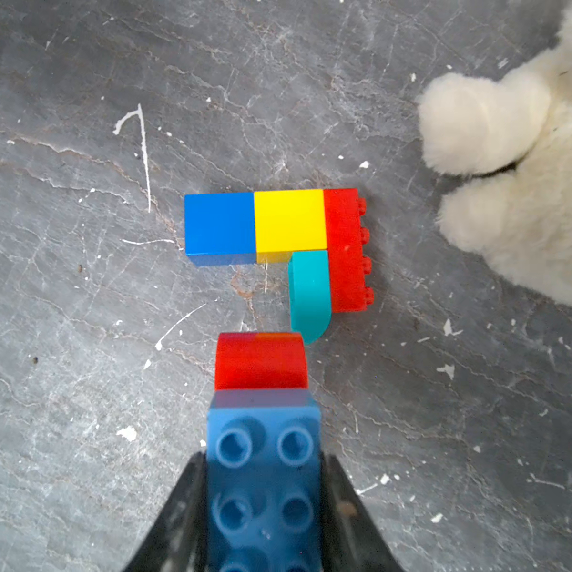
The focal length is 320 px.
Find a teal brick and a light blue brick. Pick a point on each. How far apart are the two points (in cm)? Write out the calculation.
Teal brick: at (308, 291), depth ~ 16.8 cm
Light blue brick: at (265, 446), depth ~ 8.1 cm
Gap in the image plane ~ 4.1 cm
Depth gap = 16.8 - 8.1 = 8.7 cm
Straight-line distance = sqrt(gap in the image plane**2 + depth gap**2) = sqrt(4.1**2 + 8.7**2) = 9.6 cm
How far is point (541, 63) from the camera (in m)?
0.171
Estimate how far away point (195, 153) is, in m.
0.207
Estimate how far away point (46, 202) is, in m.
0.203
